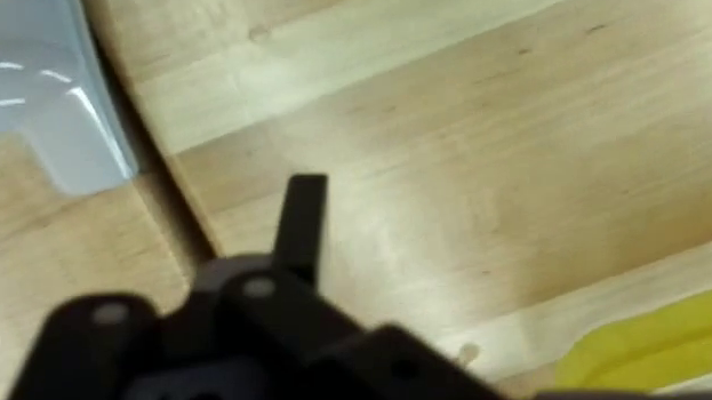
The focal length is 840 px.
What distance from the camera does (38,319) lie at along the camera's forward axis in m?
0.31

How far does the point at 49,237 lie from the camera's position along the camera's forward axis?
0.967 ft

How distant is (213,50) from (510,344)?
0.496 ft

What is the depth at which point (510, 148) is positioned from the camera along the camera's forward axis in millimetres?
282

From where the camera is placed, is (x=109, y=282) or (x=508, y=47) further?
(x=109, y=282)

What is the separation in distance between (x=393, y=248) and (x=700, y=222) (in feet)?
0.36

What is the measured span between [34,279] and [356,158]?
11.9 centimetres

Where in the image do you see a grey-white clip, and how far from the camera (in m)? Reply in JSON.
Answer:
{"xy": [10, 65], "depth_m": 0.243}

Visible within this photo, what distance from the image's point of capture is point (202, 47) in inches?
10.52

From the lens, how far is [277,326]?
0.360ft

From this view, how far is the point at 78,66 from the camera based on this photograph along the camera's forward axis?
0.819 feet

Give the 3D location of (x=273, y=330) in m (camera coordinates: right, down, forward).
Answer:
(-0.010, 0.016, 0.109)

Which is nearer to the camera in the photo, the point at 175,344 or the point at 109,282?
the point at 175,344

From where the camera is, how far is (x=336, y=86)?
272 mm

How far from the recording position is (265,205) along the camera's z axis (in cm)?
28.9

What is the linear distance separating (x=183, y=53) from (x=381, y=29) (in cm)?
6.3

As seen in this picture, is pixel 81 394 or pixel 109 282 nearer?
pixel 81 394

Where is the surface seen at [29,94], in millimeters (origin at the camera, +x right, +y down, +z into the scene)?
(-93, -31, 245)
